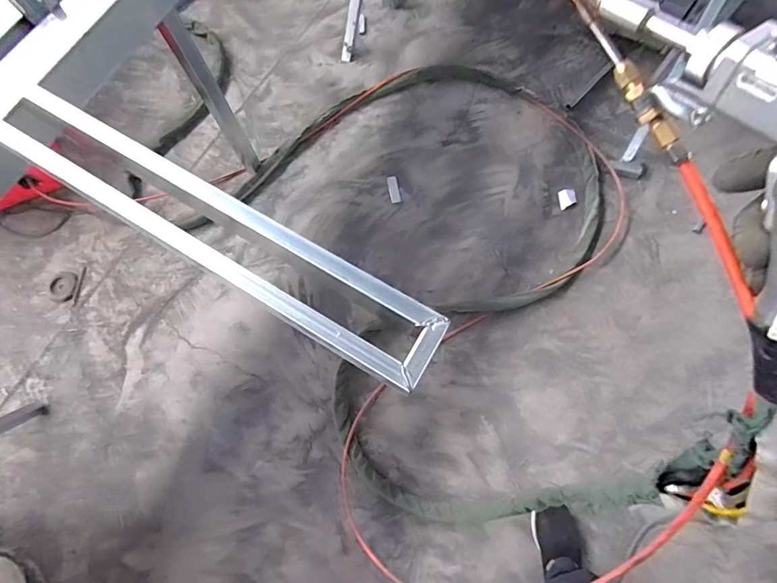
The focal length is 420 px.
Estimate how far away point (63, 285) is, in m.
1.308
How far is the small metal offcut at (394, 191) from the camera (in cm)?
141.0
